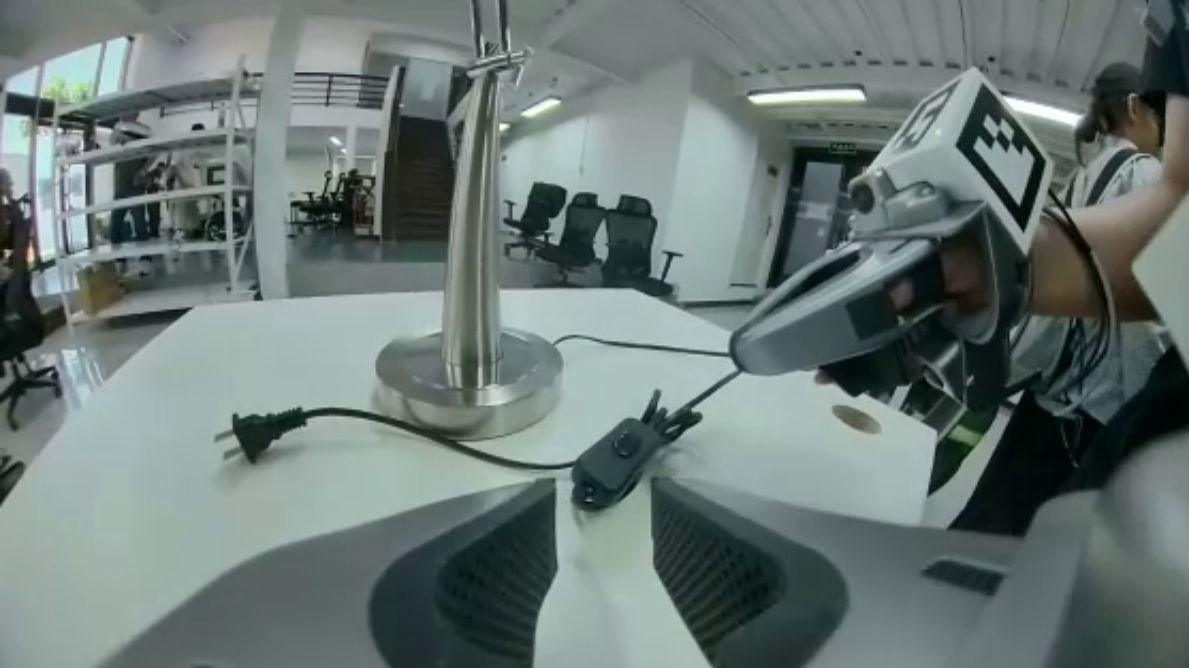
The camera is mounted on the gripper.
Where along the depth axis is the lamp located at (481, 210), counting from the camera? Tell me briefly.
Roughly 20.8 cm from the viewpoint.
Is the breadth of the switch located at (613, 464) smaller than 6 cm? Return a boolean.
True
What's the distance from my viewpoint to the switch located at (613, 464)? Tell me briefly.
15.1 cm from the camera.
